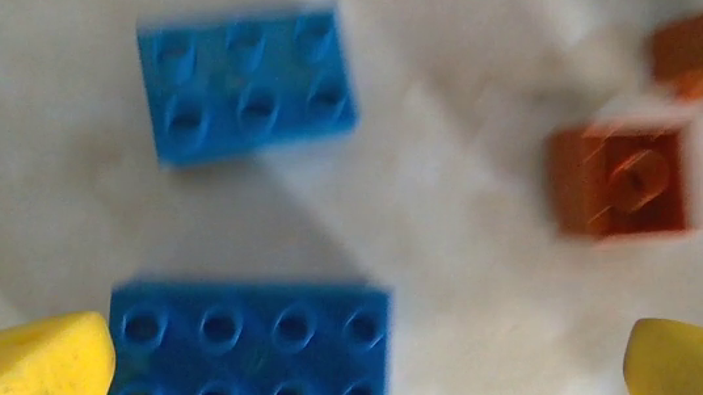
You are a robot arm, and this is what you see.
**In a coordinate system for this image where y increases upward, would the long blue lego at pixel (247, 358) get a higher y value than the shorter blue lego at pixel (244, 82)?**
no

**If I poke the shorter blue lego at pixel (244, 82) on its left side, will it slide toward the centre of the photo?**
yes

